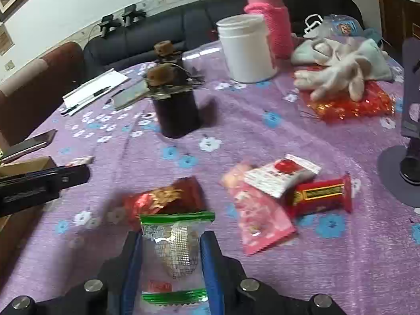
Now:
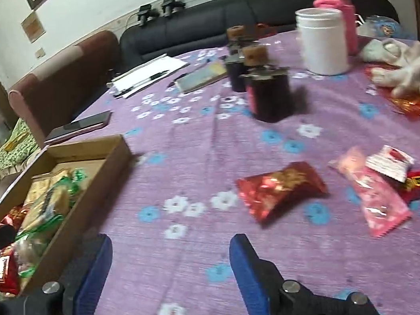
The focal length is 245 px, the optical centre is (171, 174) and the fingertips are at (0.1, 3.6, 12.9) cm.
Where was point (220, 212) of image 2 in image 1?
[112, 226]
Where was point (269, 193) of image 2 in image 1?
[145, 210]
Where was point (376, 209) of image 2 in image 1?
[249, 226]
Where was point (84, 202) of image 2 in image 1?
[13, 218]
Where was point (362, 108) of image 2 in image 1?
[266, 117]
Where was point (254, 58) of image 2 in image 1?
[155, 78]
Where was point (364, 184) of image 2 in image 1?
[240, 199]
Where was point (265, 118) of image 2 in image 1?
[170, 134]
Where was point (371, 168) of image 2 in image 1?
[248, 183]
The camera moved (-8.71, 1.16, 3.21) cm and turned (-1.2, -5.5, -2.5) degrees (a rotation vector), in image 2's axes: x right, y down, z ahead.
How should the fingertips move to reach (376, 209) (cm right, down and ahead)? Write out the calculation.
In image 1: (249, 226)
Lens distortion: too large to triangulate
Estimated depth ≈ 14.1 cm
Right of the camera ≈ 16.2 cm
Down from the camera ≈ 2.8 cm
From the fingertips = (right, down, depth) - fingertips = (16.2, 2.8, 14.1) - (0.1, 3.6, 12.9) = (16.1, -0.8, 1.2) cm
Between the fingers? no
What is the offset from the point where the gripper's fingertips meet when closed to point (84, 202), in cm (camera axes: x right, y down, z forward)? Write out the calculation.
In image 1: (13, 218)
Lens distortion: too large to triangulate
Estimated depth ≈ 26.6 cm
Right of the camera ≈ -10.0 cm
Down from the camera ≈ 3.2 cm
From the fingertips = (right, down, depth) - fingertips = (-10.0, 3.2, 26.6) - (0.1, 3.6, 12.9) = (-10.1, -0.4, 13.7) cm
Between the fingers? no
